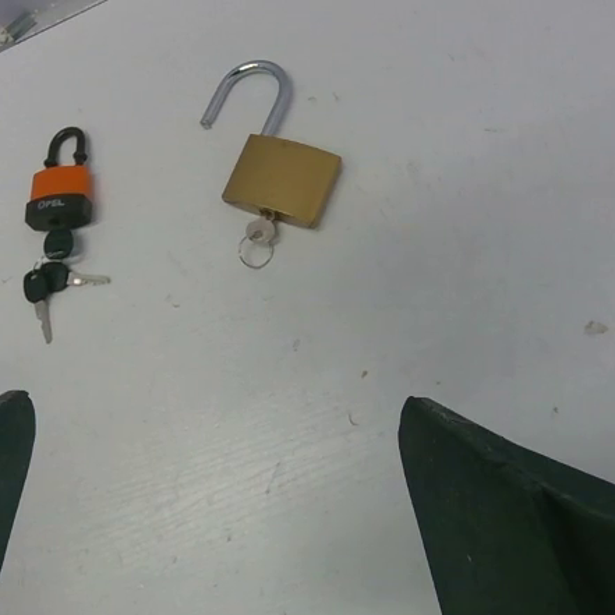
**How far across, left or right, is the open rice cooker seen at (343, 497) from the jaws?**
not in view

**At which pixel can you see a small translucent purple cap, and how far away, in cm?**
no small translucent purple cap in view

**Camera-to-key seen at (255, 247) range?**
40.6 centimetres

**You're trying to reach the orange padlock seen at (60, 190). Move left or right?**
left

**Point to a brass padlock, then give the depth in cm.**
(279, 176), 39.5 centimetres

